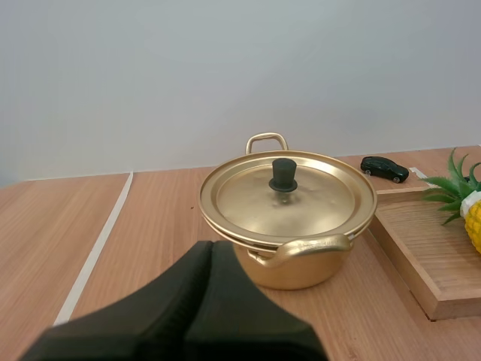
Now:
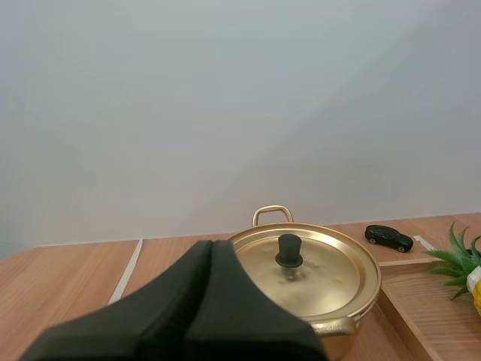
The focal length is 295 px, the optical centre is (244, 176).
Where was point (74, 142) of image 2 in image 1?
[49, 66]
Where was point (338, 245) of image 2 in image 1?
[334, 172]
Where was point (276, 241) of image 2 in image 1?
[270, 168]
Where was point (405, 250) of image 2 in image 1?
[400, 180]
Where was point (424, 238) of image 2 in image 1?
[420, 170]
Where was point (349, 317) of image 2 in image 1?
[343, 235]
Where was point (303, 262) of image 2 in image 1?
[297, 186]
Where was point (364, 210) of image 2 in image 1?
[361, 142]
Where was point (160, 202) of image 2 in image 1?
[149, 134]
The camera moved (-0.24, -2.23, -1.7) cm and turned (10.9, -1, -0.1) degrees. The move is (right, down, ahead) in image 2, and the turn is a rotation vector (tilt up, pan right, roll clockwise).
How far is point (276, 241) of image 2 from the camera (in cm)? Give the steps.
In image 1: (270, 168)
Lens distortion: small
With the camera's turn undone = (270, 168) rotated by (-10.9, 1, 0.1) degrees = (276, 225)
Parallax in y = 225 - 241 = -16 px
Pixels from centre = 225 - 176 = 49 px
Depth = (focal length * move down - pixels from centre * move ahead) / parallax = (295 * (-2.23) - 49 * (-1.7)) / (-16) = (-657.85 - (-83.3)) / (-16) = -574.55 / (-16) = 35.9 cm
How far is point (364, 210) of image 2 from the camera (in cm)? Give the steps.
In image 1: (361, 142)
Lens distortion: small
With the camera's turn undone = (361, 142) rotated by (-10.9, 1, 0.1) degrees = (367, 198)
Parallax in y = 198 - 210 = -12 px
Pixels from centre = 198 - 176 = 22 px
Depth = (focal length * move down - pixels from centre * move ahead) / parallax = (295 * (-2.23) - 22 * (-1.7)) / (-12) = (-657.85 - (-37.4)) / (-12) = -620.45 / (-12) = 51.7 cm
